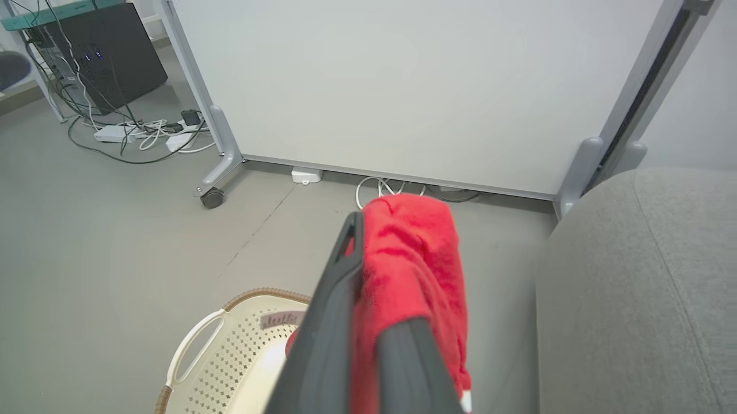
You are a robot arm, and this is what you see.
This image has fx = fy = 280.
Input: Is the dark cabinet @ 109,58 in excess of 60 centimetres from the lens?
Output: yep
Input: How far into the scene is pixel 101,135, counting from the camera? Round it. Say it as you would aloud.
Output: one hundred twenty-six centimetres
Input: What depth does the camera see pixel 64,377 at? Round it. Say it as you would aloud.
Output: fifty-one centimetres
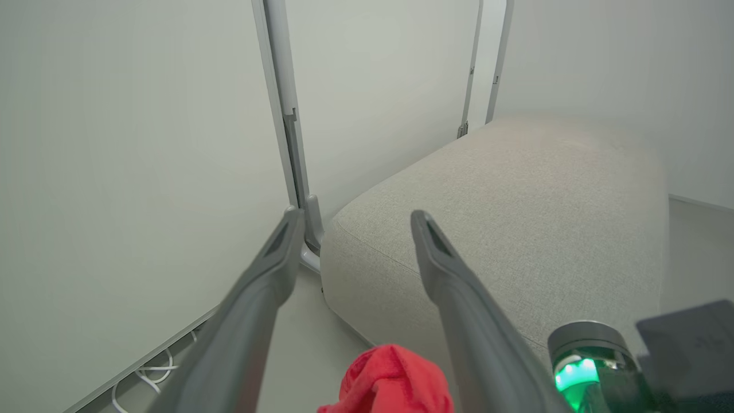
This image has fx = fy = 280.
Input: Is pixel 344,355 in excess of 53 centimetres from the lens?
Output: yep
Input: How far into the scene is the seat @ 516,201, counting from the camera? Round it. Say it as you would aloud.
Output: fifty-four centimetres
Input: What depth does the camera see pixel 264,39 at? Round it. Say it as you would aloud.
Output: sixty centimetres
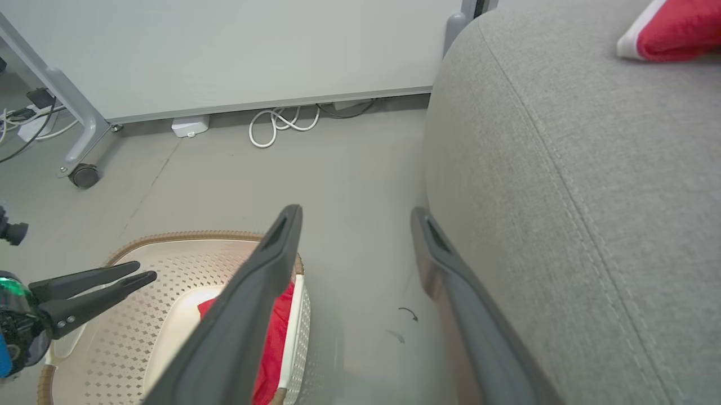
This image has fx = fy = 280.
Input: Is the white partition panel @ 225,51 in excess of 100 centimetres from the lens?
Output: nope
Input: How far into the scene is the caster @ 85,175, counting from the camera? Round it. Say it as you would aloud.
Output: sixty-eight centimetres
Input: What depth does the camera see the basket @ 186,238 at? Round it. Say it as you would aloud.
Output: thirty-eight centimetres
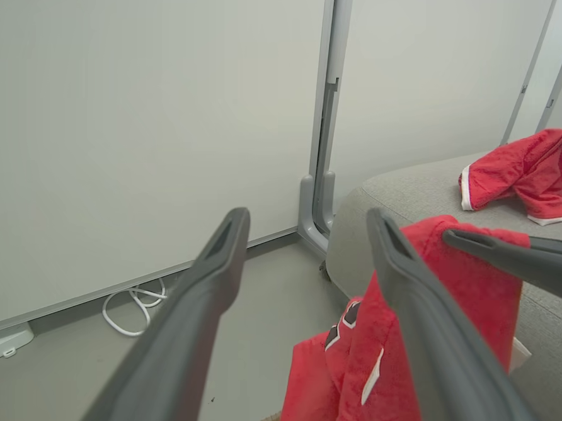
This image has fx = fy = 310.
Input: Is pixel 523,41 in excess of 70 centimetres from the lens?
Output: yep
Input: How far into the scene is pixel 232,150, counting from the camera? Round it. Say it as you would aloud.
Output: seventy-one centimetres
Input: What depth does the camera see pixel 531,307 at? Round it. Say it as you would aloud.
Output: thirty-three centimetres
